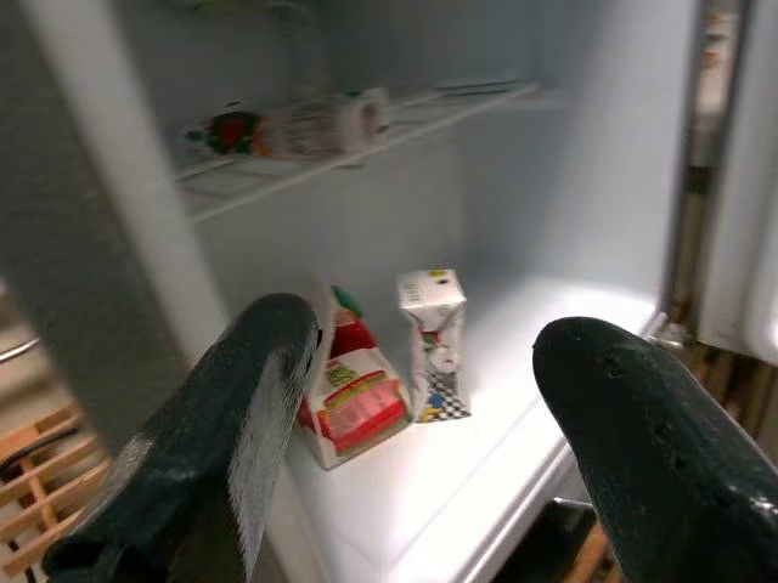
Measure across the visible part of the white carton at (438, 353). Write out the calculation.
Actual size ~ 11.0 cm
Opposite edges: (428, 269), (447, 420)
Size in the image = sqrt((447 - 428)**2 + (420 - 269)**2) = 152 px
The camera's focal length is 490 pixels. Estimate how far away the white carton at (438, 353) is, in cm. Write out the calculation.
Distance = focal length * actual size / size in the image = 490 * 11.0 / 152 = 35.5 cm
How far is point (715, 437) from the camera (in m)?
0.061
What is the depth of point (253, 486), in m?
0.067
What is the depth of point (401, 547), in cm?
28.5
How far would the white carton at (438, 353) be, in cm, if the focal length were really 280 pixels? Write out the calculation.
Distance = focal length * actual size / size in the image = 280 * 11.0 / 152 = 20.3 cm
